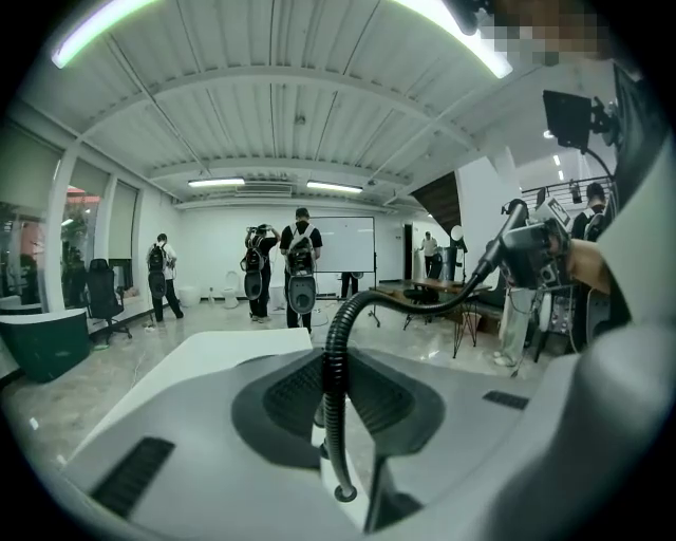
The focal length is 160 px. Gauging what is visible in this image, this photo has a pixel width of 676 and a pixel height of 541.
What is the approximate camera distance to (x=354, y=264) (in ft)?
8.056

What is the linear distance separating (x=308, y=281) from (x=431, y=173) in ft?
9.428

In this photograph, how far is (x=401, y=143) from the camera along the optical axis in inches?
78.46

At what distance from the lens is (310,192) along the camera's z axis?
394.3 centimetres

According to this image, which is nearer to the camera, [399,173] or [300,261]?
[300,261]

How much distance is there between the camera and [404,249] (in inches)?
189.81

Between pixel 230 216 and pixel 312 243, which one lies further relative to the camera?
pixel 230 216

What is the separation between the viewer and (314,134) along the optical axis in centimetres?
189.6

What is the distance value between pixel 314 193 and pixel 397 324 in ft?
12.136

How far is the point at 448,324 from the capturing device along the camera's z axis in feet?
6.981

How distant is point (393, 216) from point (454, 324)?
11.895 feet

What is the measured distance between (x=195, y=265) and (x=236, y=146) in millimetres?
2990

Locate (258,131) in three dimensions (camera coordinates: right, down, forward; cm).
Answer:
(-108.2, -195.9, 168.7)

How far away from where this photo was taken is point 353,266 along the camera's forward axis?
8.062ft

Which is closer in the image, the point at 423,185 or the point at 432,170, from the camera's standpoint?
the point at 432,170

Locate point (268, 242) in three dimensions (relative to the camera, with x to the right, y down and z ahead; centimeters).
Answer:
(-102.2, -43.5, 232.7)

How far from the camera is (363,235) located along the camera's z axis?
95.66 inches
